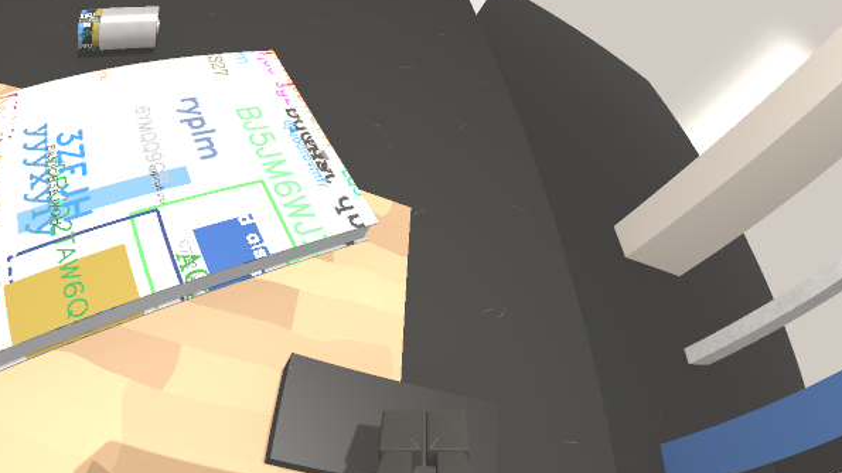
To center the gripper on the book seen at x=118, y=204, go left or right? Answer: Left
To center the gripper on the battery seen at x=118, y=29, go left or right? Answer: Left
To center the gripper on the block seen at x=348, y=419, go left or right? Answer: Left
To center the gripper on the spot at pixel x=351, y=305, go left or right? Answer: Left
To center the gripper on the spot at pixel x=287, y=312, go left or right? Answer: Left
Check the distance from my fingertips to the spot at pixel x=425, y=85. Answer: Roughly 26.1 cm
